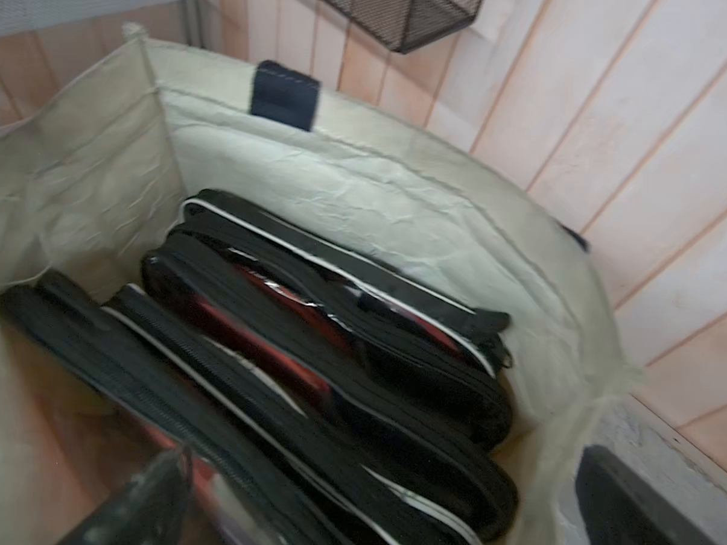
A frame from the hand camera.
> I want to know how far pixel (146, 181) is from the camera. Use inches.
That's 10.8 in.
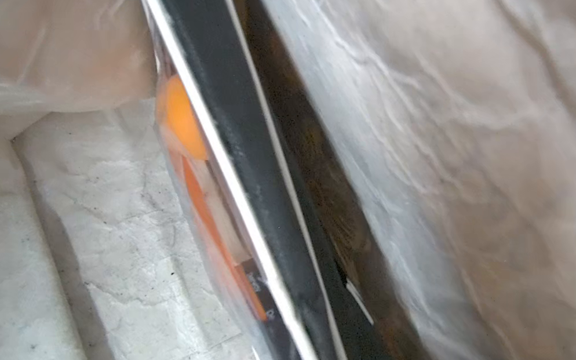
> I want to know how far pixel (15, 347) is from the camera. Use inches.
That's 7.4 in.
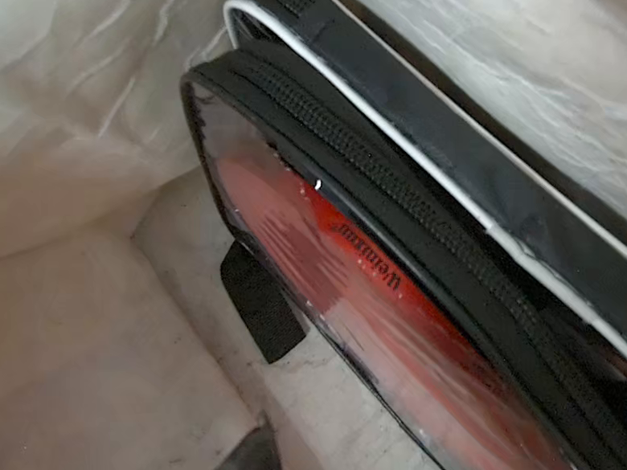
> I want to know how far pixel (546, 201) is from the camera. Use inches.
That's 4.8 in.
